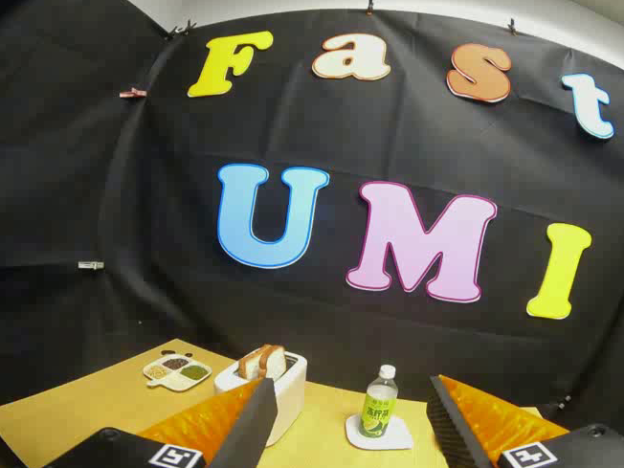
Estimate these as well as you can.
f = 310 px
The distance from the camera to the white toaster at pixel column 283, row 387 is 54 cm.
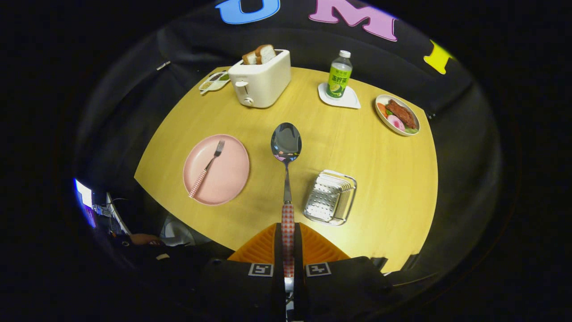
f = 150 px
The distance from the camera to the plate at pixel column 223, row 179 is 37 cm.
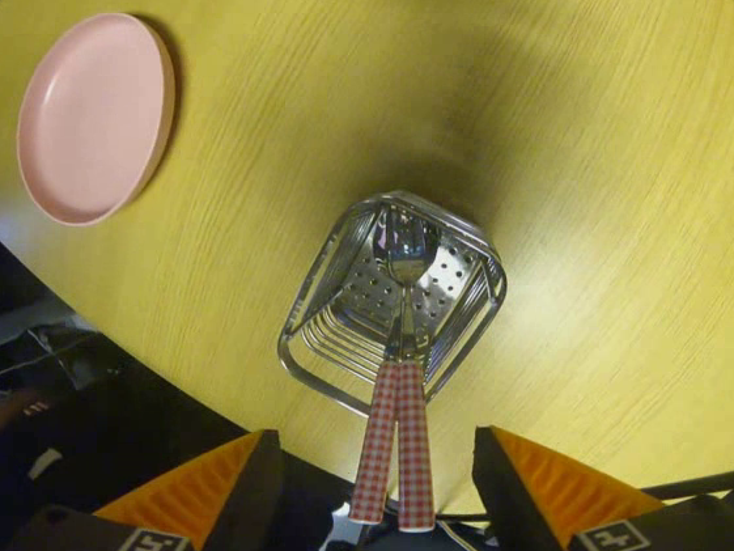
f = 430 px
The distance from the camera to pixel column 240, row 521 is 8 cm.
